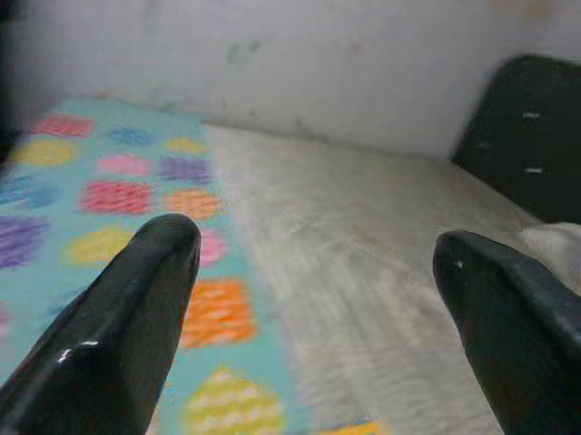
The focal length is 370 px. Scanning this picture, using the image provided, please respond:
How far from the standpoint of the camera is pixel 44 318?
0.464 metres

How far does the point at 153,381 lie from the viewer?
0.075 meters

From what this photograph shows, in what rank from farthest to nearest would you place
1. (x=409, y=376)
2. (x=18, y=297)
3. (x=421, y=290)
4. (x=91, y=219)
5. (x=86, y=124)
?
(x=86, y=124)
(x=421, y=290)
(x=91, y=219)
(x=409, y=376)
(x=18, y=297)

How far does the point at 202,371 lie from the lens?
0.464 m

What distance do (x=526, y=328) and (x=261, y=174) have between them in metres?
0.983

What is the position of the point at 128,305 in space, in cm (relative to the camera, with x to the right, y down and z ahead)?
(-2.9, 1.5, 6.3)

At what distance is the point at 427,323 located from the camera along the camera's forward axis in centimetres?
67.1

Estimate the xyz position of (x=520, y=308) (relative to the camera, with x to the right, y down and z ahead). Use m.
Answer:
(0.041, 0.017, 0.068)

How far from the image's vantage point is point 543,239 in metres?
1.068

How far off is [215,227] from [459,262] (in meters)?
0.680

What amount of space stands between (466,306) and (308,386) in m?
0.452

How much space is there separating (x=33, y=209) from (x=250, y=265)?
38.5 cm

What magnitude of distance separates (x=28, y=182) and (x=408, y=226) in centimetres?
87.8

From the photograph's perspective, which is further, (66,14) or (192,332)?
(66,14)

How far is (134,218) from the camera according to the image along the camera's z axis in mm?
691

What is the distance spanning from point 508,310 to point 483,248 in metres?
0.016

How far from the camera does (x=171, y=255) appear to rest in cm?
7.8

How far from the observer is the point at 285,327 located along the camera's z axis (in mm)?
567

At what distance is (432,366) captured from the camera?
584 mm

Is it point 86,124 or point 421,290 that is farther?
point 86,124

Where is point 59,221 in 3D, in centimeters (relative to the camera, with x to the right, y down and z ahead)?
(-40.3, 0.6, 62.4)

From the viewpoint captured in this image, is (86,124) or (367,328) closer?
(367,328)

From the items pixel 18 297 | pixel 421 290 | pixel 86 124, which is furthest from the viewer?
pixel 86 124
